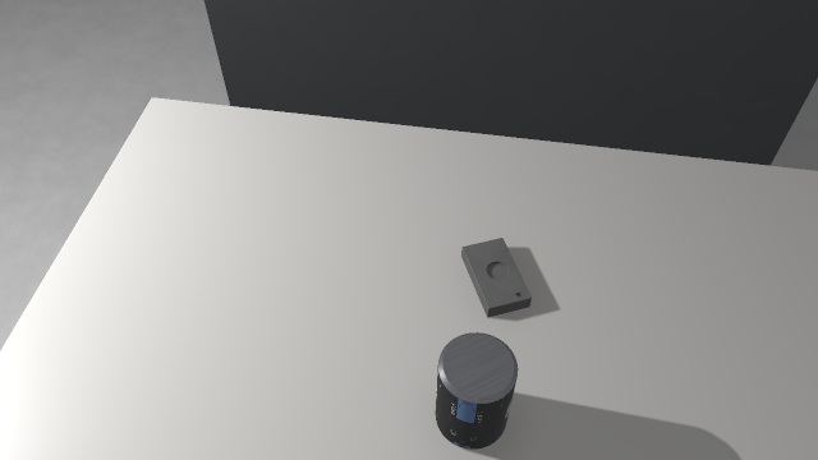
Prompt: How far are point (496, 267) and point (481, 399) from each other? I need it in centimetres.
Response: 23.9

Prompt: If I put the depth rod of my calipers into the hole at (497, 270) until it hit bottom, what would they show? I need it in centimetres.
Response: 0.4

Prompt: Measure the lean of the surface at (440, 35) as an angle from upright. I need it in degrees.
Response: 0

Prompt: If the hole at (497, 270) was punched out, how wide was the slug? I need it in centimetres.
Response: 2.6

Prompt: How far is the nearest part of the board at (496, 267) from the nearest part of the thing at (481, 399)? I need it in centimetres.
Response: 8.7

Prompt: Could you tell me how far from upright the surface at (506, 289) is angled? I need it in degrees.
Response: 90

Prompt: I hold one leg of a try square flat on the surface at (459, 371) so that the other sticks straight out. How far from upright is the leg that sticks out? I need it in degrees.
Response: 0

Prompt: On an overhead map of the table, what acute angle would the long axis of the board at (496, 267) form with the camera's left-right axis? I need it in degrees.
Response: 74

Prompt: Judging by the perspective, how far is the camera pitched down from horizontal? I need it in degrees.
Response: 50

